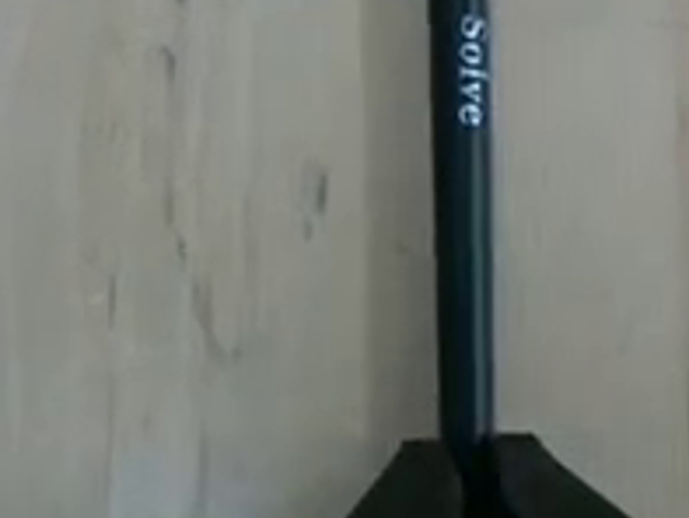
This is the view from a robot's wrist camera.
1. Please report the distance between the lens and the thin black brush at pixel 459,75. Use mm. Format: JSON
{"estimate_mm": 119}
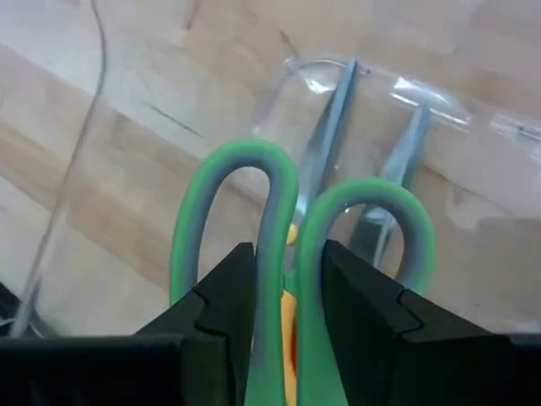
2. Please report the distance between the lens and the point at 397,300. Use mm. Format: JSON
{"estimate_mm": 70}
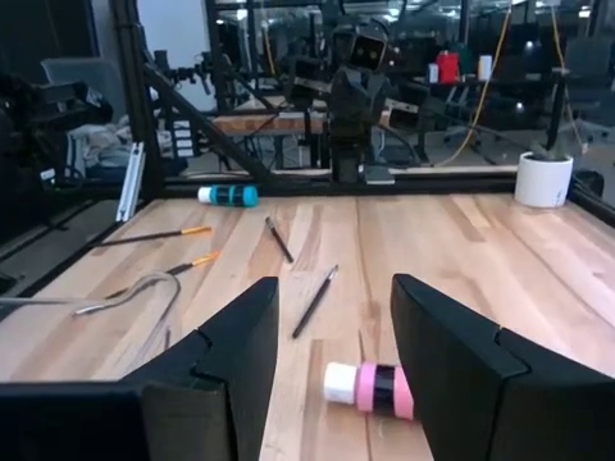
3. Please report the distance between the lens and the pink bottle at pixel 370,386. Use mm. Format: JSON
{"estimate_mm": 285}
